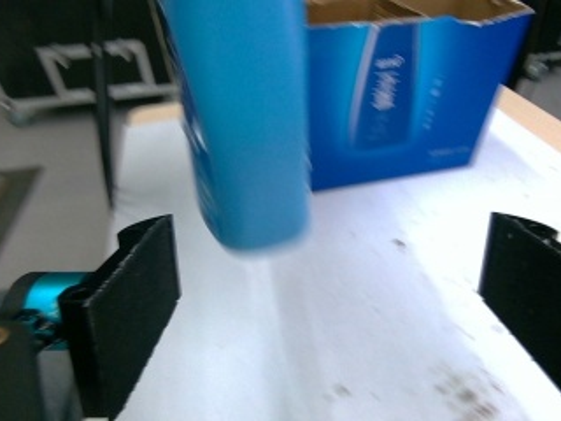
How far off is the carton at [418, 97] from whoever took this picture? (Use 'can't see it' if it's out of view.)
~346 mm.
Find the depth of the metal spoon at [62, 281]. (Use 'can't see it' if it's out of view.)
can't see it
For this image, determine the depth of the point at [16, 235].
~1291 mm.
